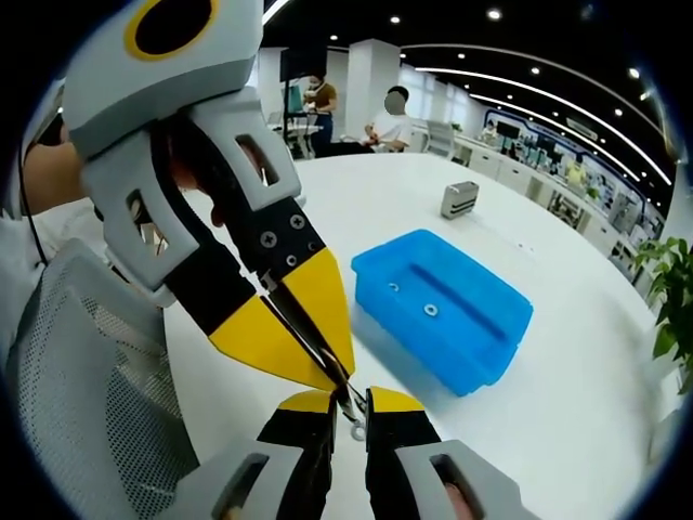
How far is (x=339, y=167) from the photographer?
0.656 meters

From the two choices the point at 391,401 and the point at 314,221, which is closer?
the point at 391,401

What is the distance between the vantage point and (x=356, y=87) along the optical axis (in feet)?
8.702

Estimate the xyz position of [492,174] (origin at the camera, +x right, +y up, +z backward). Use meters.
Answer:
(1.495, 1.048, -1.900)

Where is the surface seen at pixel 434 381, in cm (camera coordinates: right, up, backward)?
(7.8, -9.9, -18.5)

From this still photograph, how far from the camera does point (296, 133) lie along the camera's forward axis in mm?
1796

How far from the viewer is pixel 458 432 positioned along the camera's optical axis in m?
0.145

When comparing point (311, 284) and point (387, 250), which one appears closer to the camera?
point (311, 284)

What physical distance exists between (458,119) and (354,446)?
5.903 meters

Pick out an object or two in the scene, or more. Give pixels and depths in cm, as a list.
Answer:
- container [444,307]: 25.2 cm
- small washer [357,432]: 14.9 cm

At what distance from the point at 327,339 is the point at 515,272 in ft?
1.235

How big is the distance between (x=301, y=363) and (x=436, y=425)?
15.3cm

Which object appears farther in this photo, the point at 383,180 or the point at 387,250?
the point at 383,180

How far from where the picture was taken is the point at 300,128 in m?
1.770

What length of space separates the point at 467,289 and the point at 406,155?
2.816 ft

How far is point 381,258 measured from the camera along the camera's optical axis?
248mm

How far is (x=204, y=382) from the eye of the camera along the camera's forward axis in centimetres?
16.4

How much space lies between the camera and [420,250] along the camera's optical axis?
0.287 m
